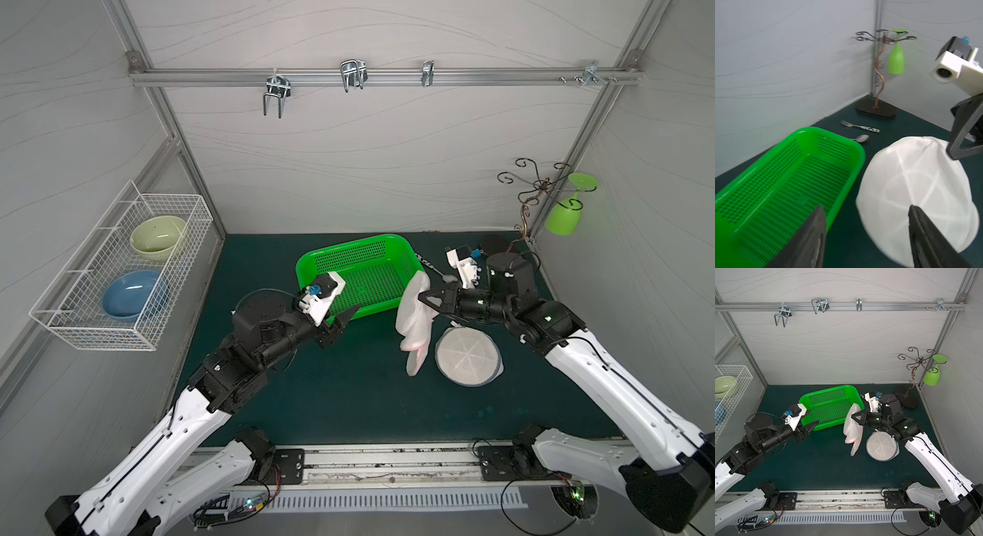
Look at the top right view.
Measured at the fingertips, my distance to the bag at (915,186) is 0.093 m.
